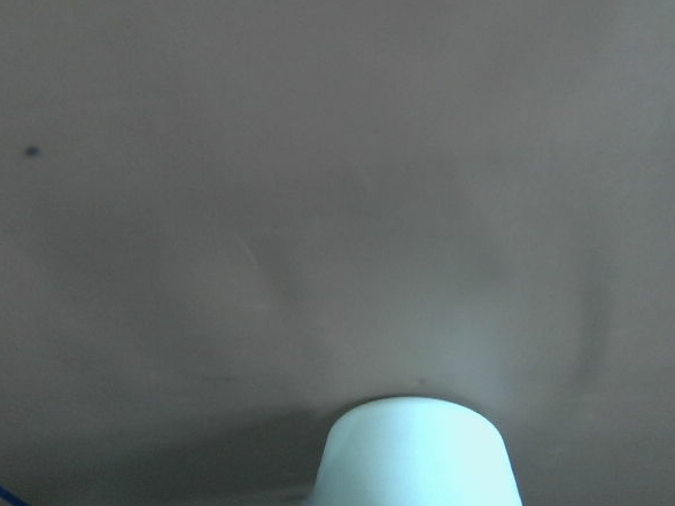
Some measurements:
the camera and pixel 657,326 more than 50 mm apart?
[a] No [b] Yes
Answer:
[b]
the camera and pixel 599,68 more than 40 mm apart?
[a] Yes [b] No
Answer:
[a]
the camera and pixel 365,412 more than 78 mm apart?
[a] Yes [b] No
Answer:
[a]
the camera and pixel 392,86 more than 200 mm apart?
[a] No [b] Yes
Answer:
[a]
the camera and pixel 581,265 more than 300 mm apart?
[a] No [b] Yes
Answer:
[a]
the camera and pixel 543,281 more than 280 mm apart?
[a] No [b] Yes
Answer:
[a]
